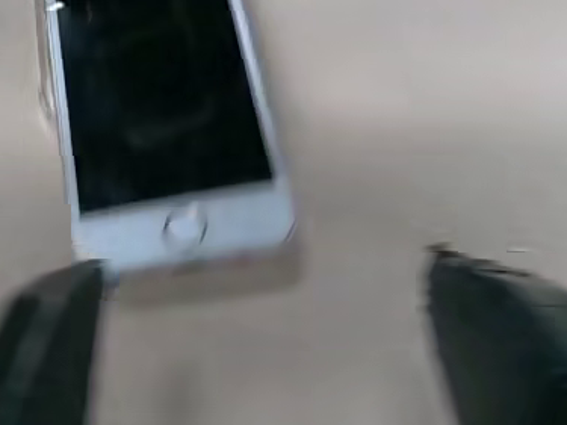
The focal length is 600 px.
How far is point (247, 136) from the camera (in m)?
0.163
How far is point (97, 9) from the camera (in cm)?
16.9
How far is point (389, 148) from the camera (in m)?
0.177
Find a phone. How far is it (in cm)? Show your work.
Pixel: (161, 111)
Edges: (50, 105), (258, 65)
Apparent size = √((258 - 50)² + (105 - 65)²) = 212 px
Actual size ≈ 5.9 cm
Depth = focal length × actual size / apparent size = 600 × 5.9 / 212 = 16.7 cm
